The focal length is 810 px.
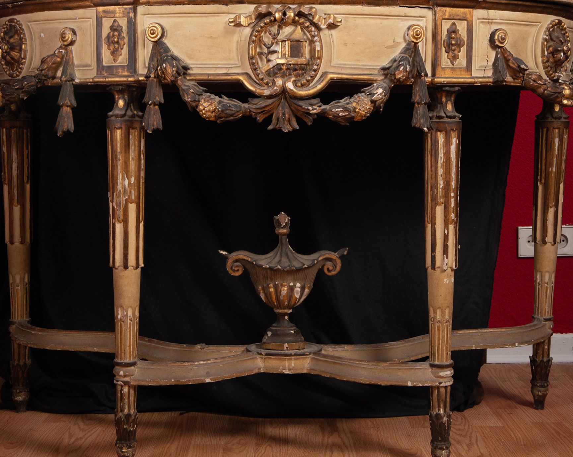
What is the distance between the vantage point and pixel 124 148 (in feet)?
5.40

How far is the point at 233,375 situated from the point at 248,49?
0.69 m

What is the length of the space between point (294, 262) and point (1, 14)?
83cm

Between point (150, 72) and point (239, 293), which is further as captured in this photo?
point (239, 293)

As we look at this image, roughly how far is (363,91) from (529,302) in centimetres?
124

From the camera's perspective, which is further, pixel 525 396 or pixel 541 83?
pixel 525 396

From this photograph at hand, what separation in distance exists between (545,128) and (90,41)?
114 cm

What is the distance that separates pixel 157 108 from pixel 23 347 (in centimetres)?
86

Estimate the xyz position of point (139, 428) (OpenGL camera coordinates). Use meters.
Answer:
(-0.36, -0.49, -2.01)

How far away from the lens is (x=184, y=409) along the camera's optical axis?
214cm

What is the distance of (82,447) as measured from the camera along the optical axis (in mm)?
1866

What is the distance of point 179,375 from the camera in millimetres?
1743

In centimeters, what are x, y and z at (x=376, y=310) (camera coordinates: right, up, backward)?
(25, -23, -229)

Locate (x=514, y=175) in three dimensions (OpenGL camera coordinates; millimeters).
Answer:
(697, 162, -2489)

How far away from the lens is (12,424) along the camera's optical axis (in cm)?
202

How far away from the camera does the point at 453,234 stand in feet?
5.49

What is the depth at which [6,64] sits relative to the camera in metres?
1.74

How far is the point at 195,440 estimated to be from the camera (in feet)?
6.31

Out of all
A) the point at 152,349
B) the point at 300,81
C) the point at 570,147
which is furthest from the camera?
the point at 570,147

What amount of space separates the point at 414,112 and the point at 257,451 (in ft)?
2.75

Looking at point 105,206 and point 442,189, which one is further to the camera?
point 105,206

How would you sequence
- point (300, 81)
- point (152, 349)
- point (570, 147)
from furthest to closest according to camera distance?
point (570, 147) → point (152, 349) → point (300, 81)

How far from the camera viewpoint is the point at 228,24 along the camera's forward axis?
156 centimetres
